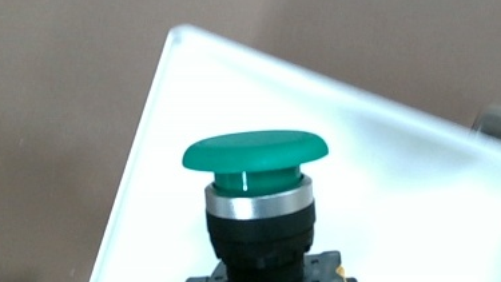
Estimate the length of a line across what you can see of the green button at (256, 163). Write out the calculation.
Real size ≈ 3.2 cm
Edges: (187, 167), (311, 161)
Apparent size = √((311 − 187)² + (167 − 161)²) = 124 px
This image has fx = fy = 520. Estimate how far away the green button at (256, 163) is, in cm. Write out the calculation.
Depth = focal length × real size ÷ apparent size = 520 × 3.2 ÷ 124 = 13.4 cm
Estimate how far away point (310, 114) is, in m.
0.29
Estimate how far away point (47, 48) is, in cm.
32.7
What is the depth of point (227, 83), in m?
0.27
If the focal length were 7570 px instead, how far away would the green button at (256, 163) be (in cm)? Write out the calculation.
Depth = focal length × real size ÷ apparent size = 7570 × 3.2 ÷ 124 = 195.4 cm
